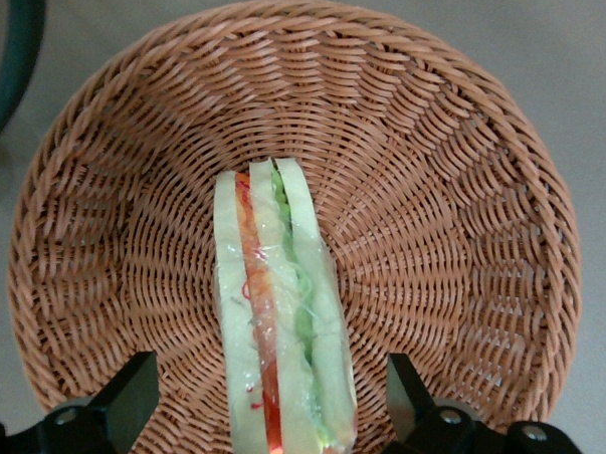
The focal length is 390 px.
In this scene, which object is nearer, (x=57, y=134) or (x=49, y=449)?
(x=49, y=449)

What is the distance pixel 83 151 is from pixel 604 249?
314 millimetres

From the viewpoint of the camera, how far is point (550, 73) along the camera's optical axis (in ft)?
0.778

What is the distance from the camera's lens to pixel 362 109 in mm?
227

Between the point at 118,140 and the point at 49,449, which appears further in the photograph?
the point at 118,140

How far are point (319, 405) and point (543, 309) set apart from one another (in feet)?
0.421

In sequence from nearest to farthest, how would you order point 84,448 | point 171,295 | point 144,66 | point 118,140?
point 84,448
point 144,66
point 118,140
point 171,295

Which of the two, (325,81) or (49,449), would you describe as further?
(325,81)

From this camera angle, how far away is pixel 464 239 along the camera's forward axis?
0.232 metres

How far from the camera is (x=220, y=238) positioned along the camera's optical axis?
0.177 m

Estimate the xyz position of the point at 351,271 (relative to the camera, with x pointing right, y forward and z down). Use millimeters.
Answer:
(29, 237, 27)

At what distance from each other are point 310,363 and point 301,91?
152mm

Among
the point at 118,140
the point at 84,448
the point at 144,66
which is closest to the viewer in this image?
the point at 84,448

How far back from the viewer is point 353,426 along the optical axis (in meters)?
0.151

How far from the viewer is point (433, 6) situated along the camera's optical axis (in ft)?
0.777

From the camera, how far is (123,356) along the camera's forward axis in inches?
9.56

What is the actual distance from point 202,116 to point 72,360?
16.0 cm

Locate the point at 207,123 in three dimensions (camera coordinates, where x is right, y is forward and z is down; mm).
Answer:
(-57, 235, -62)

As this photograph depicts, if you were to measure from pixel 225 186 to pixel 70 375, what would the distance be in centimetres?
14.0

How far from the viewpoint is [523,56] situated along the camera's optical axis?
0.778ft

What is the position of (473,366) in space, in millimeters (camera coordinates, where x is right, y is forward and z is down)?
(100, 225, 82)

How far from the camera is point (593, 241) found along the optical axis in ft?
0.802

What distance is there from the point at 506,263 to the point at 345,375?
120 millimetres
